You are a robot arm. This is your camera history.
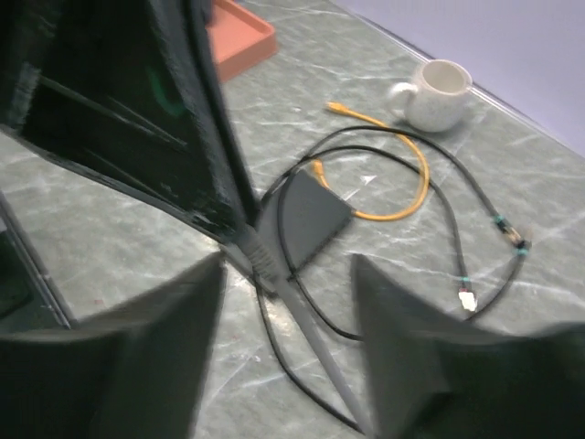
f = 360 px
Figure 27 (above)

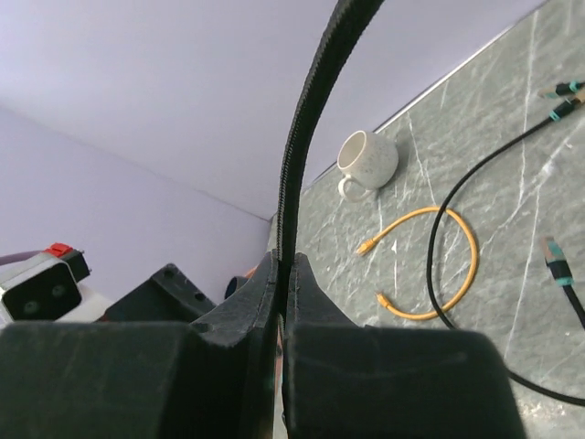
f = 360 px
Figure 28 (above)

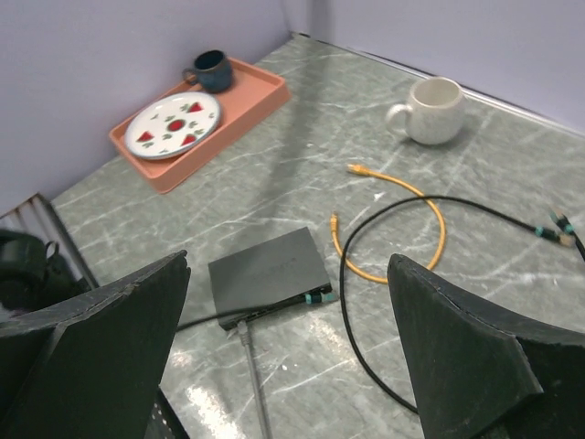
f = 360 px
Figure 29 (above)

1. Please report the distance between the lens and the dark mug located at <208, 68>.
approximately 76.1cm
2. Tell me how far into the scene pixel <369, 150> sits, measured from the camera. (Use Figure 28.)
approximately 60.1cm
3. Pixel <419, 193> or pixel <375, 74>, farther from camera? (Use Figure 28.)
pixel <375, 74>
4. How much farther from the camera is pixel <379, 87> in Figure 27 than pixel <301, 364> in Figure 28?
60.9cm
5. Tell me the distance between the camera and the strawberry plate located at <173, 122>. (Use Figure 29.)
approximately 76.1cm
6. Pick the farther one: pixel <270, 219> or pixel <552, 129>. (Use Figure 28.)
pixel <270, 219>
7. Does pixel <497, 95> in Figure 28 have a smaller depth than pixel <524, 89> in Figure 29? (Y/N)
Y
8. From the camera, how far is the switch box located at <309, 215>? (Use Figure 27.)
approximately 47.5cm
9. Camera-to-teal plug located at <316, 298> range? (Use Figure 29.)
approximately 48.1cm
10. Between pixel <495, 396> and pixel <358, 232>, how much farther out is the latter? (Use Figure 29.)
approximately 47.9cm
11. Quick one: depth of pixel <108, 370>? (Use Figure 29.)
approximately 8.9cm
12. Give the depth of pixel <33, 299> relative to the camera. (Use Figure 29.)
approximately 48.9cm
